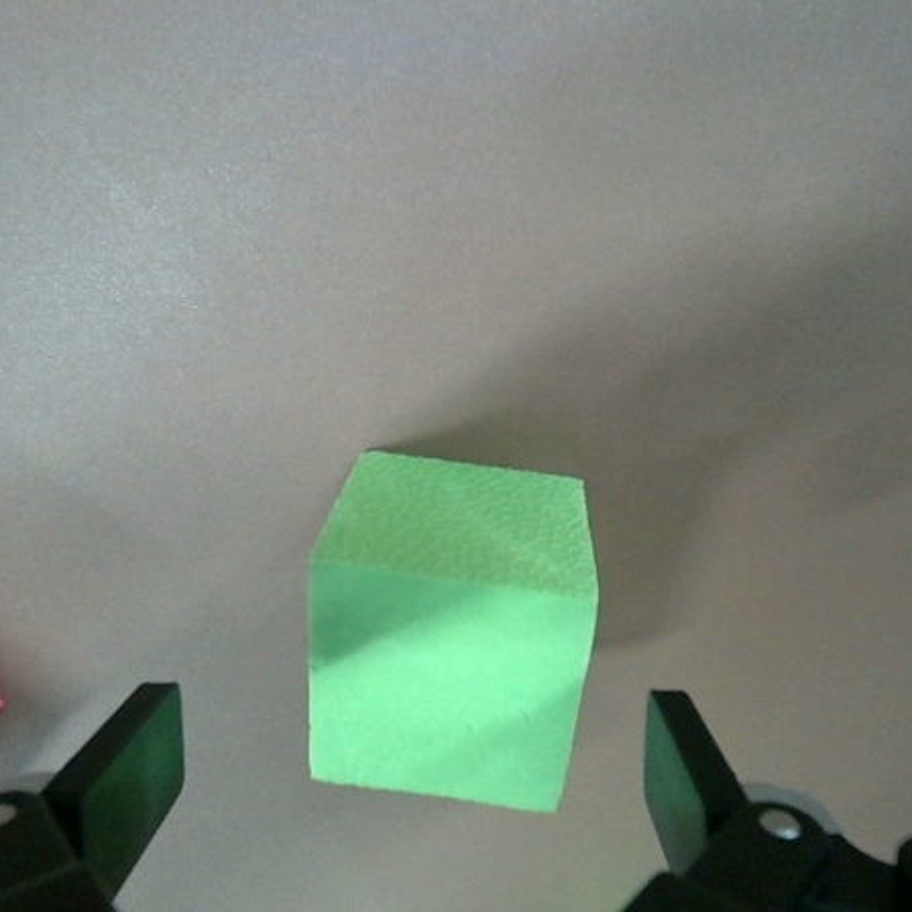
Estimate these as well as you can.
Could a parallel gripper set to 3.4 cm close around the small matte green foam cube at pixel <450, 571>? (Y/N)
N.

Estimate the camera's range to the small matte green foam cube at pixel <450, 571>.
Looks like 0.161 m.

